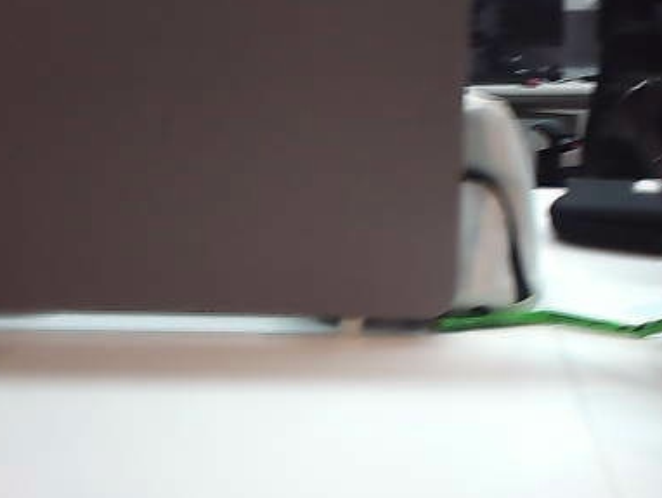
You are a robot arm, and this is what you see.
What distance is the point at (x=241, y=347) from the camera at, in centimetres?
73.6
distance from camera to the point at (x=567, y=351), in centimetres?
70.6
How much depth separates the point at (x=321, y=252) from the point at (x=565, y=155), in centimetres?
246.8
